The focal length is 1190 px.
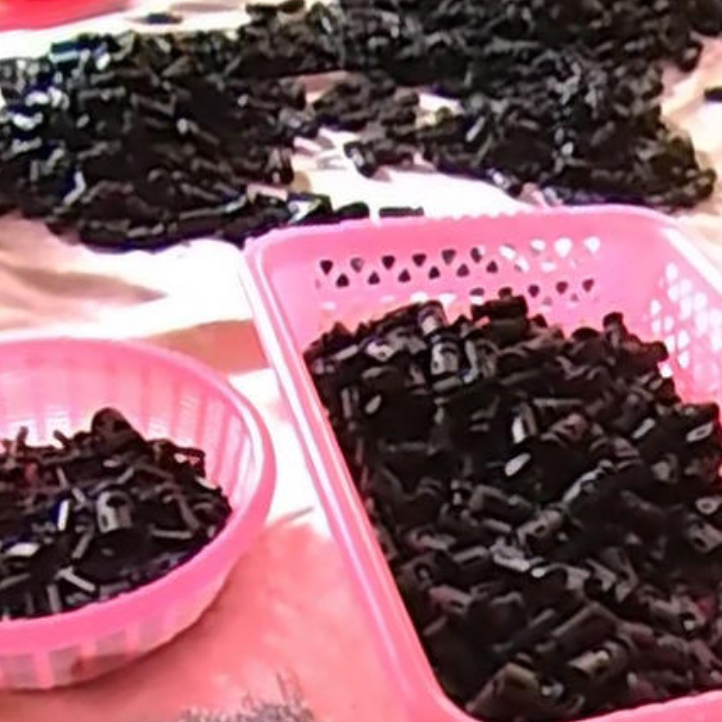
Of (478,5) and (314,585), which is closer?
(314,585)

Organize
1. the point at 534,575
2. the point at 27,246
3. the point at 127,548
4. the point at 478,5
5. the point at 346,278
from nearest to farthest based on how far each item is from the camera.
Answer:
the point at 534,575 < the point at 127,548 < the point at 346,278 < the point at 27,246 < the point at 478,5

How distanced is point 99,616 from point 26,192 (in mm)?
388

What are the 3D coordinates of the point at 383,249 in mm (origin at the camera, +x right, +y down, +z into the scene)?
(11, -51, 556)

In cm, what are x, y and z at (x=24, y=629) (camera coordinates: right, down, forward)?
(-10.3, 8.3, 37.2)

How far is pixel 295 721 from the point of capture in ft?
1.294

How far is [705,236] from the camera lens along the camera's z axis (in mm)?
717

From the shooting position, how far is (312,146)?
798mm

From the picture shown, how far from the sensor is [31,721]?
0.405m

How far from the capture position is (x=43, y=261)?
0.653m

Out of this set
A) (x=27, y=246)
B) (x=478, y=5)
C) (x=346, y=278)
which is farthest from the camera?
(x=478, y=5)

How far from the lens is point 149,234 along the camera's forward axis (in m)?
0.685

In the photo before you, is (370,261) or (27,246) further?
(27,246)

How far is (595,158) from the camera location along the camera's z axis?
2.508ft

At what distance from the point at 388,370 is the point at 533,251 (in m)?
0.118

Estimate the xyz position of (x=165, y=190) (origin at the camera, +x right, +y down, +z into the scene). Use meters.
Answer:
(-0.111, -0.097, 0.701)

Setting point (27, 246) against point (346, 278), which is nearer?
point (346, 278)

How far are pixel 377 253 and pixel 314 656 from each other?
7.99 inches

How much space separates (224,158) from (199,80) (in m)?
0.087

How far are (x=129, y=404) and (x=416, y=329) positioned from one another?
12.7 cm

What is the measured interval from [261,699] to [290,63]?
1.943 ft

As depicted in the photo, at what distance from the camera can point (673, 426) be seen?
0.509m

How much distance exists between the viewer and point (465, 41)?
0.926 meters
